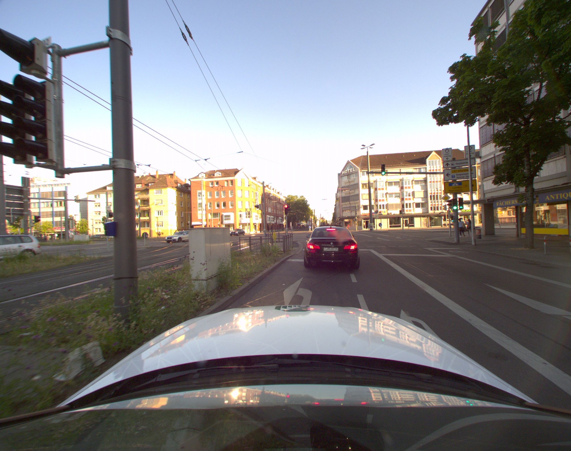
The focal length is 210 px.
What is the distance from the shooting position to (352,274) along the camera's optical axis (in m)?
6.59

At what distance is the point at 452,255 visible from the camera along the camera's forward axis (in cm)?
998

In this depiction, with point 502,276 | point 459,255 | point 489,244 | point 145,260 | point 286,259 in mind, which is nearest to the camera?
point 502,276

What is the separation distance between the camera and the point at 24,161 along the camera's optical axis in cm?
301

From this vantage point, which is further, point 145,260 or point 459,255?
point 145,260

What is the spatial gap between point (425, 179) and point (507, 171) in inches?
1971

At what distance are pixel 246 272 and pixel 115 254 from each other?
3886 mm

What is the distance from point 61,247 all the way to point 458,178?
44.7 metres

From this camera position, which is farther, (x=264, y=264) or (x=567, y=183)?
(x=567, y=183)

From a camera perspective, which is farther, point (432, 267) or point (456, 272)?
point (432, 267)

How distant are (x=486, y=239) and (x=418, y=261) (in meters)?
12.3

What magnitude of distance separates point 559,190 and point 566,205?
7.65 feet

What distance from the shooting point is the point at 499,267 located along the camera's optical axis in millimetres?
7308

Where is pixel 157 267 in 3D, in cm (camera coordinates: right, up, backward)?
(-548, -179, -886)

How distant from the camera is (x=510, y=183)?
1355 cm

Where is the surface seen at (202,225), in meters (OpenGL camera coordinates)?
(-21.00, -0.25, -51.67)

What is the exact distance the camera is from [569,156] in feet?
40.5

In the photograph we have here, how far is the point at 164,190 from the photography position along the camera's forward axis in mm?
64325

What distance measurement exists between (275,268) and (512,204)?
17.4 m

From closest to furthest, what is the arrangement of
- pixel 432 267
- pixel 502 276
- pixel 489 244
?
pixel 502 276, pixel 432 267, pixel 489 244

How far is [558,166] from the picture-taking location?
13.0 m

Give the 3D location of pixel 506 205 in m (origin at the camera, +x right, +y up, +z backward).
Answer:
(15.22, 1.27, -14.97)

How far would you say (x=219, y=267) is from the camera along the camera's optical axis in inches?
195
